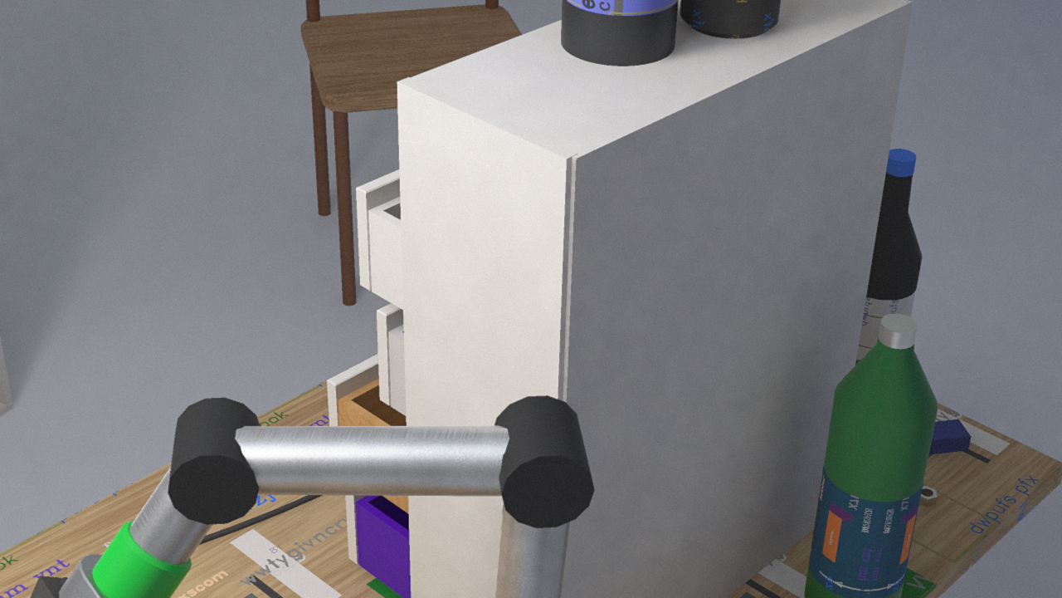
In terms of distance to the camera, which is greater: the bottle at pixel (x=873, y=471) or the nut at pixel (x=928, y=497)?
nut
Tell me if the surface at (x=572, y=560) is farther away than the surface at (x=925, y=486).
No
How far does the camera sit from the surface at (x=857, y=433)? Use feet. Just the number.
4.4
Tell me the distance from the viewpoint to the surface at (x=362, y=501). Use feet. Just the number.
4.8
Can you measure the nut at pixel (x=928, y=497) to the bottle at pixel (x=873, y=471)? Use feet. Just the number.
0.9
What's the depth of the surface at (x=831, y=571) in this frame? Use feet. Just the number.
4.7
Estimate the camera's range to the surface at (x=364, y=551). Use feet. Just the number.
4.8
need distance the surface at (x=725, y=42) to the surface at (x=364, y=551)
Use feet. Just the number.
1.9
